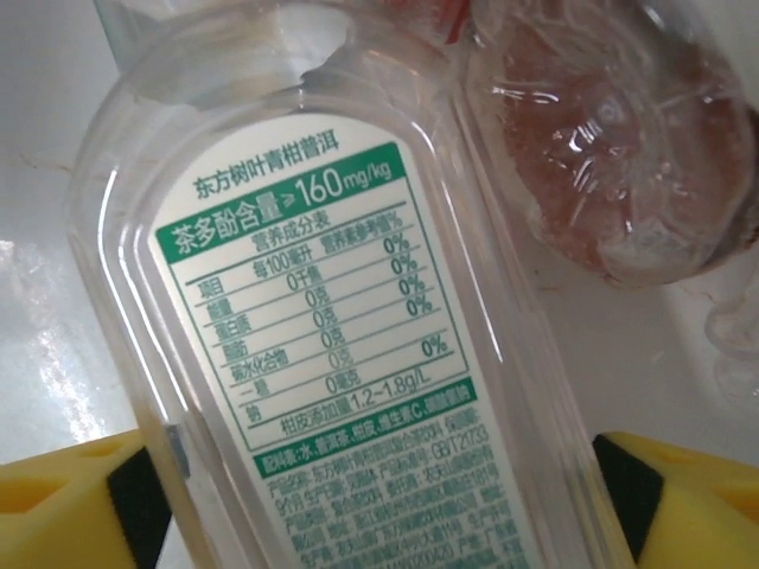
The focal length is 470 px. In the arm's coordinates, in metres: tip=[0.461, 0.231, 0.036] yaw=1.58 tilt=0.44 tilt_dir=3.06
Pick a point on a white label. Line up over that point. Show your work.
White label: pixel (297, 248)
Where the gripper would land: (383, 450)
Error right in the image: about -0.014 m
Error up in the image: about 0.039 m
Image right, in the arm's axes = (cos(yaw), sin(yaw)) = (cos(1.58), sin(1.58)) = (-0.009, 1.000)
Image up, in the arm's axes = (-sin(yaw), cos(yaw)) = (-1.000, -0.009)
Move = error right * image right + error up * image up = -0.014 * (-0.009, 1.000) + 0.039 * (-1.000, -0.009) = (-0.039, -0.014) m
New position = tip + move = (0.461, 0.231) + (-0.039, -0.014) = (0.422, 0.217) m
Length of the move = sqrt((-0.039)^2 + (-0.014)^2) = 0.041 m
Lined up already (within 0.02 m)? 0.041 >= 0.02, so no
